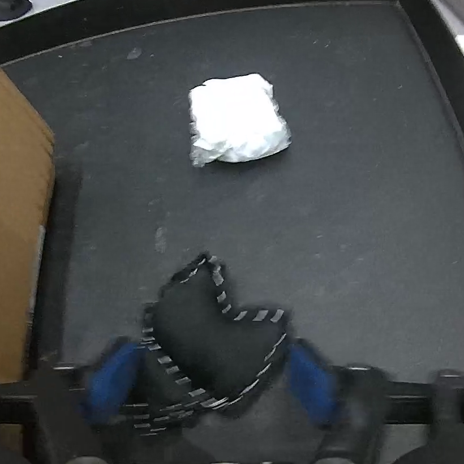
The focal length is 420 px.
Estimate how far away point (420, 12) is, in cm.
21.5
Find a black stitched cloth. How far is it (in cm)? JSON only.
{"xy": [214, 353], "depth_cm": 15.8}
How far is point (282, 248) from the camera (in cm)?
18.2
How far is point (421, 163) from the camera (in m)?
0.190
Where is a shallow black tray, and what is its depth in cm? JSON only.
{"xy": [393, 231], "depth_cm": 17.7}
